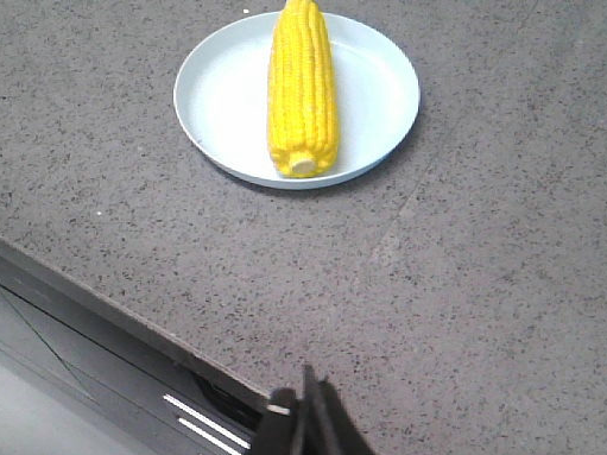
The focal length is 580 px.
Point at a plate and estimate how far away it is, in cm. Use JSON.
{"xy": [221, 82], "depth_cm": 47.0}
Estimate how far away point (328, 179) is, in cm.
39.7
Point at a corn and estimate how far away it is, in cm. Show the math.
Pixel: (303, 119)
Edges: (269, 89), (334, 89)
Size in pixels = 334 - 269 = 65 px
True size ≈ 4.6 cm
Distance from the camera = focal length × true size / size in pixels = 580 × 4.6 / 65 = 41.0 cm
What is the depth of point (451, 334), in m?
0.356
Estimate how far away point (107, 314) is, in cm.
39.0
